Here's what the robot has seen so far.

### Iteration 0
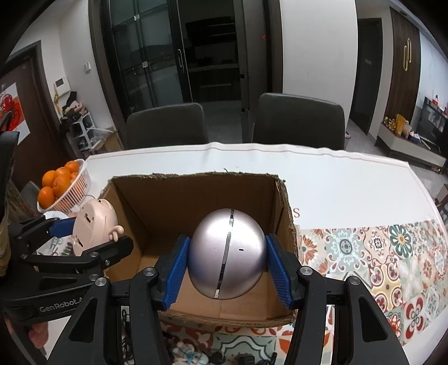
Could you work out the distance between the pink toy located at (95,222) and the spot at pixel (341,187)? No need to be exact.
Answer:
0.47 m.
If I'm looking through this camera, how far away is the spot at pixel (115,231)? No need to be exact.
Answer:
0.12 m.
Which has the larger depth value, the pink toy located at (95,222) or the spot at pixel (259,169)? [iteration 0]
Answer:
The spot at pixel (259,169).
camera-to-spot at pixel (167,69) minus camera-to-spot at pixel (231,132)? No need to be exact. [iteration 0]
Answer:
-0.94 m.

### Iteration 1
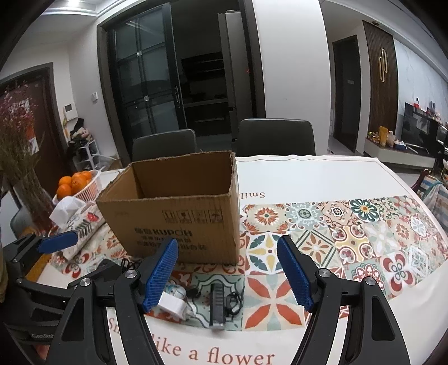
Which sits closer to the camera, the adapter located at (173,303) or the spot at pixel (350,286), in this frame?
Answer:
The spot at pixel (350,286).
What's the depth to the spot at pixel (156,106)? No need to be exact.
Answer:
1.42 m.

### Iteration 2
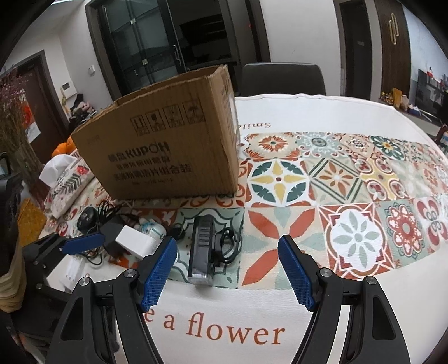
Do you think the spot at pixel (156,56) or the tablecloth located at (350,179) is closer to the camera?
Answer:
The tablecloth located at (350,179).
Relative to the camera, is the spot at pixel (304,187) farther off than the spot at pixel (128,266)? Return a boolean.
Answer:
True
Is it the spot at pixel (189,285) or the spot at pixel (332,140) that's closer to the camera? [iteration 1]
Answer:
The spot at pixel (189,285).
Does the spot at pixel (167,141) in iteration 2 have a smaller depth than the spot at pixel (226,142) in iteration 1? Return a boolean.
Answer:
True
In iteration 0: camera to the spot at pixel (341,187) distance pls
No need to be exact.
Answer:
0.36 m.
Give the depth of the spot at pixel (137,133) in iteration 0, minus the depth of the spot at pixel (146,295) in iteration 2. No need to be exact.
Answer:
0.55 m.
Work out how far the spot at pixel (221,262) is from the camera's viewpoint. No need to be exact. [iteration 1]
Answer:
0.28 m.
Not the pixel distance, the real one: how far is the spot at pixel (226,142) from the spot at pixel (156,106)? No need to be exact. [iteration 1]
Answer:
1.66 m.
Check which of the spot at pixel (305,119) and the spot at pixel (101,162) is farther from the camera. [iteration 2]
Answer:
The spot at pixel (305,119).
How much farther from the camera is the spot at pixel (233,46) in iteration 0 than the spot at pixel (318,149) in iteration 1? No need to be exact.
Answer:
0.86 m.
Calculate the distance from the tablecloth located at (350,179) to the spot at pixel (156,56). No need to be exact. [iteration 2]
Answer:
1.71 m.
